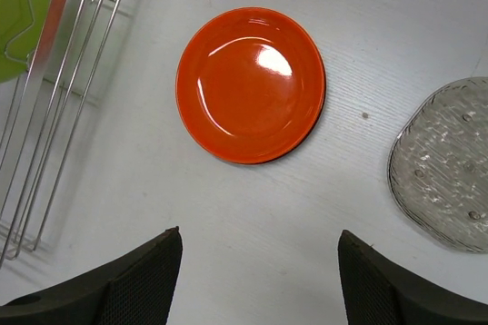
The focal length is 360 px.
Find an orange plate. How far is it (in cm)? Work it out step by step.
Pixel: (252, 81)
Opposite edges: (250, 8), (250, 162)
Span in the image = 162 - 8 = 154 px
Real span ≈ 15.0 cm
Distance from the camera = focal length * real span / span in the image = 360 * 15.0 / 154 = 35.1 cm
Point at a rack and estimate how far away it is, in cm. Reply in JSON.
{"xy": [32, 114], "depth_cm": 42.5}
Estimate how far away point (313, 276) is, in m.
0.369
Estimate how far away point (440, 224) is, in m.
0.336
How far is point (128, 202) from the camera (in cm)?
41.0
